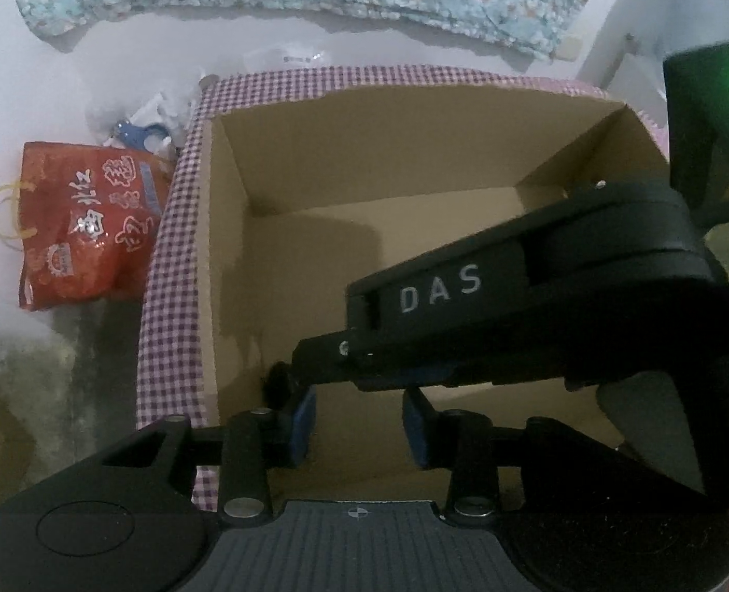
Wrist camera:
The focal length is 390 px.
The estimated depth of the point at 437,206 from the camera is 31.7 cm.
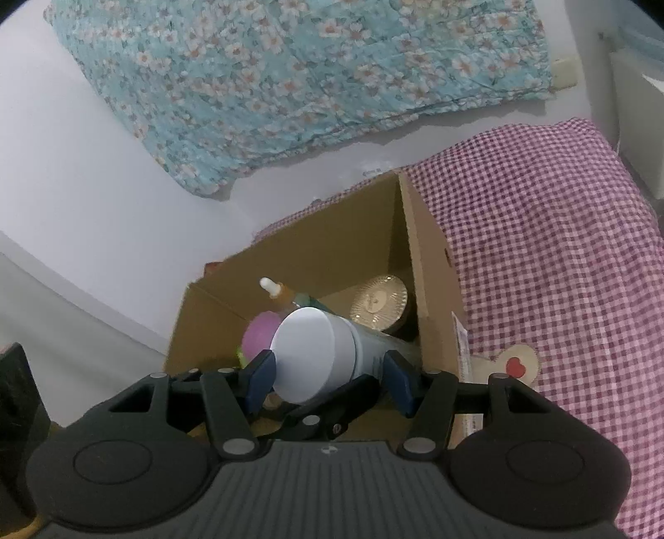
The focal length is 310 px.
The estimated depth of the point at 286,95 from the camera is 75.6 cm.
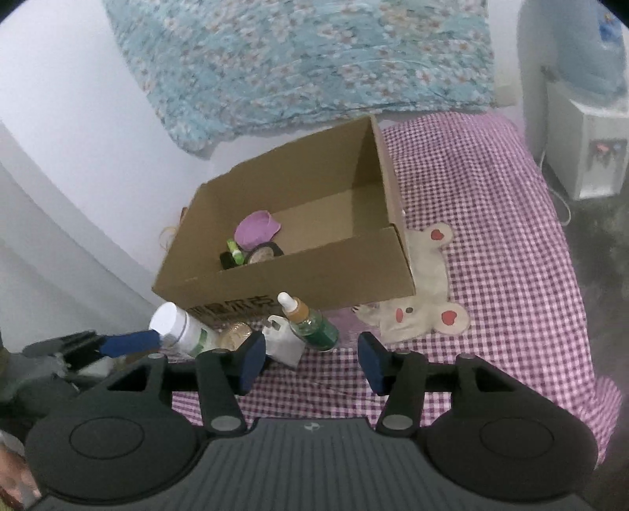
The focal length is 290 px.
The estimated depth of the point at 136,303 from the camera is 120.9 cm.
